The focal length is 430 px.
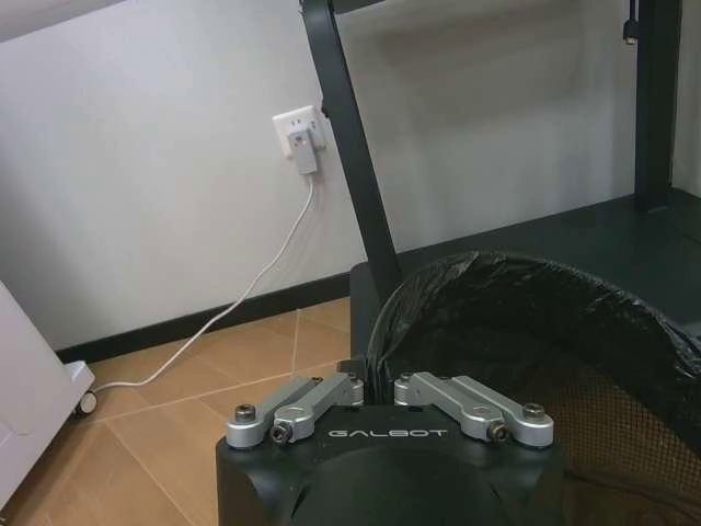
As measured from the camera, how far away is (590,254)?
29.74 inches

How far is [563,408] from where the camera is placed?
30.1 cm

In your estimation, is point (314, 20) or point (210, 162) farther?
point (210, 162)

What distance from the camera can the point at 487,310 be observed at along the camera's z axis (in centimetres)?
30.4

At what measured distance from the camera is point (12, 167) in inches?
34.05

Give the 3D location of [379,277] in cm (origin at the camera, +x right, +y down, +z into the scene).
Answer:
(4.3, 1.2, 66.7)

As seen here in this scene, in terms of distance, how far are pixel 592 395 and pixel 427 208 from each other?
0.689 m

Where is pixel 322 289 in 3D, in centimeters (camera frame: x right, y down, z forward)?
(-6.9, 4.7, 102.2)

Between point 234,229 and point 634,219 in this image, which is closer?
point 634,219

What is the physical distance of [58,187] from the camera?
0.889 m

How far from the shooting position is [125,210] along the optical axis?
3.013ft

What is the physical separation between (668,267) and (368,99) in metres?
0.596

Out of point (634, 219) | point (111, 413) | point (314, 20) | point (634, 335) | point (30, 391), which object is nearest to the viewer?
point (634, 335)

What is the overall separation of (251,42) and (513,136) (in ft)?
1.794

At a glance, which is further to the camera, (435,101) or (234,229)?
(234,229)

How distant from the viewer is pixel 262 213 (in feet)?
3.066

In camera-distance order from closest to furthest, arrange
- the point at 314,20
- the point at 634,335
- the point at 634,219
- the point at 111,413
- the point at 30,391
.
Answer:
the point at 634,335 < the point at 314,20 < the point at 30,391 < the point at 634,219 < the point at 111,413

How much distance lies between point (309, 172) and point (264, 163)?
4.01 inches

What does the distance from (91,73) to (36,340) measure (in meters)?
0.506

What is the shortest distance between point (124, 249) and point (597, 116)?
41.44 inches

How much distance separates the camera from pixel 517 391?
30.9 cm

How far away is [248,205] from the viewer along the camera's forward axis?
925mm

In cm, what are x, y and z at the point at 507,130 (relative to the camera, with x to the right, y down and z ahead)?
(32.0, -28.6, 87.7)
